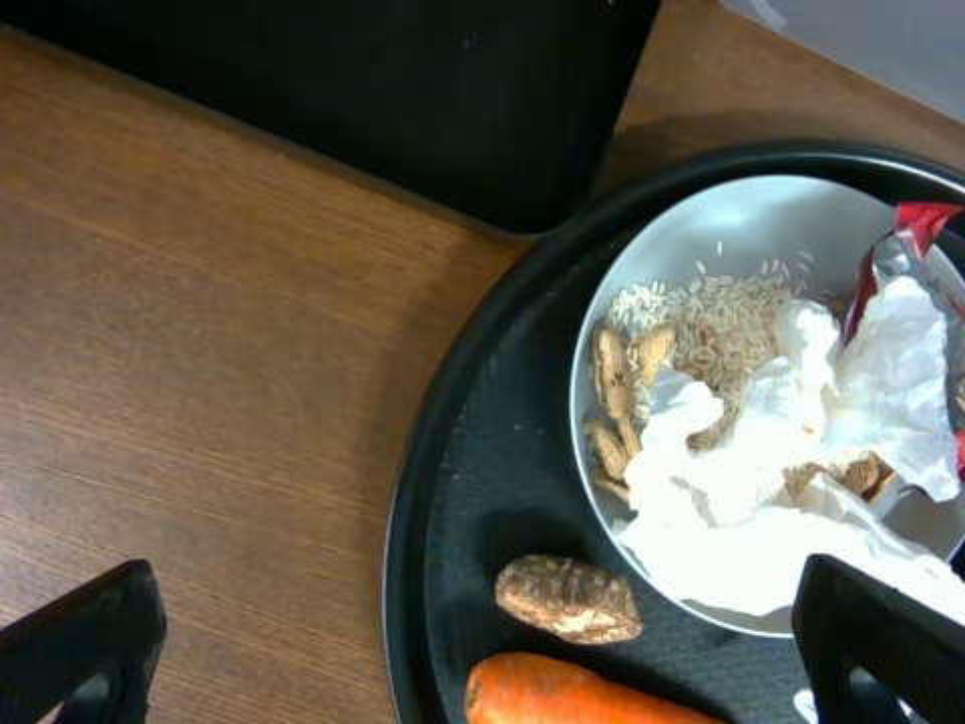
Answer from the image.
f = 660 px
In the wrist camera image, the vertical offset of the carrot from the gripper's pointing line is 14.7 cm down.
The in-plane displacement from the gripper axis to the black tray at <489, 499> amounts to 0.3 cm right and 9.3 cm down.
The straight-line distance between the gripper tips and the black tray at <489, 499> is 17.1 cm.
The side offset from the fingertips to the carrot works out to 1.8 cm right.
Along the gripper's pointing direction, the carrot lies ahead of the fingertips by 9.7 cm.
